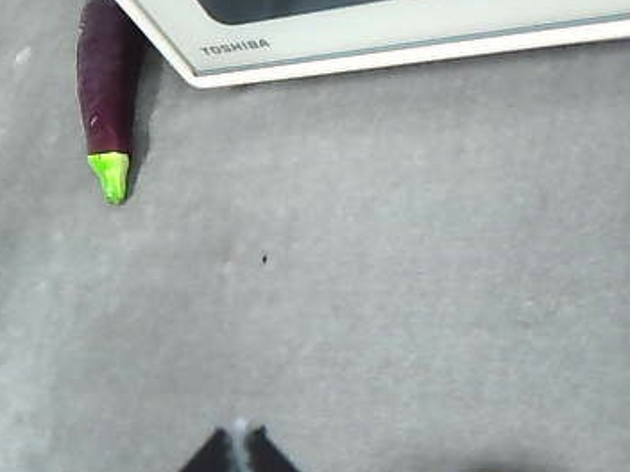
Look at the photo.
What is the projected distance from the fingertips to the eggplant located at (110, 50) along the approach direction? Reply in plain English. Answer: The eggplant located at (110, 50) is 0.407 meters ahead.
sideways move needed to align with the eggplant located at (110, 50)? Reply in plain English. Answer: Around 0.083 meters left.
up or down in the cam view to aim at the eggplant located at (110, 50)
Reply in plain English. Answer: Up.
